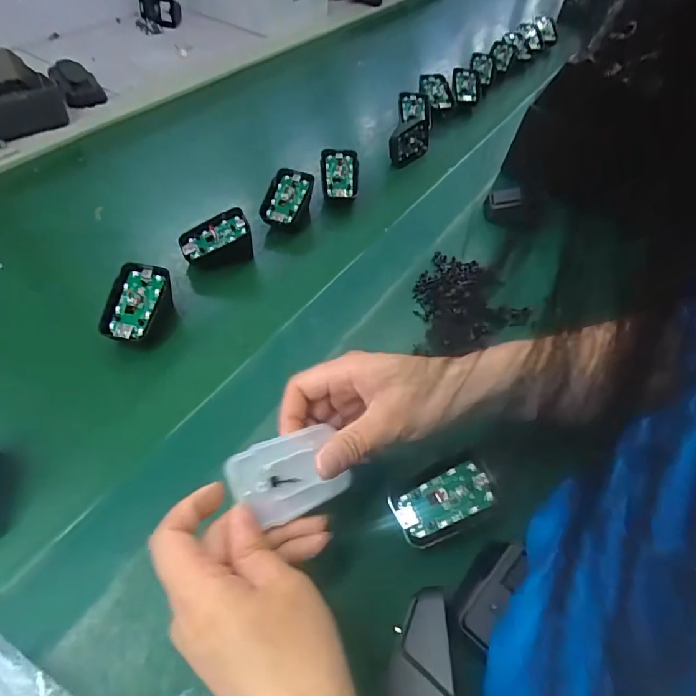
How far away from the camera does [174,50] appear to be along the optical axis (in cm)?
73.1

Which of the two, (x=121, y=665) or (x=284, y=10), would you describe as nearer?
(x=121, y=665)

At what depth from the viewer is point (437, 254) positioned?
19.12 inches

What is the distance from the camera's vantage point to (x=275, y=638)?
180 millimetres

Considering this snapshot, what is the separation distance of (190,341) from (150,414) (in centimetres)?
7.4

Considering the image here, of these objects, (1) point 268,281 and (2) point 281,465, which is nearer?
(2) point 281,465

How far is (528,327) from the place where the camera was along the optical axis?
1.449ft

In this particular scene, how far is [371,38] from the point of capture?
0.92 meters

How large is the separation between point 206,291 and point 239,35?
62.4 centimetres

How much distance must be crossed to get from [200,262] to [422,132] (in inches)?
14.16

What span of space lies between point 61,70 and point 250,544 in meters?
0.69

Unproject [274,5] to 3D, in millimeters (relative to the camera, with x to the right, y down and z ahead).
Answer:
(-126, -590, 782)

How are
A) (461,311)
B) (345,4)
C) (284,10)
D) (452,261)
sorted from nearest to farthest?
(461,311) → (452,261) → (284,10) → (345,4)

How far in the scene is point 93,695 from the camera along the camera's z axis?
24.9cm

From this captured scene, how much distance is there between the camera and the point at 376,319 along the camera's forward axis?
1.408 ft

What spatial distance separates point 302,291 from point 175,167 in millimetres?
465

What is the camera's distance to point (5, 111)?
51.8 cm

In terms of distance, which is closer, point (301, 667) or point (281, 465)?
point (301, 667)

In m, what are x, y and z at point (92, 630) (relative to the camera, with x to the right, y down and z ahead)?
(-0.150, 0.166, 0.266)

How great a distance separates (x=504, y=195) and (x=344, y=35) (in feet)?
1.78

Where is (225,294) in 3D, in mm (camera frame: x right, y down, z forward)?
(-121, -53, 449)

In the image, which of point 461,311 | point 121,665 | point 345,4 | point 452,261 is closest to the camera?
point 121,665

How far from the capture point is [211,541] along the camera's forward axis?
231 mm
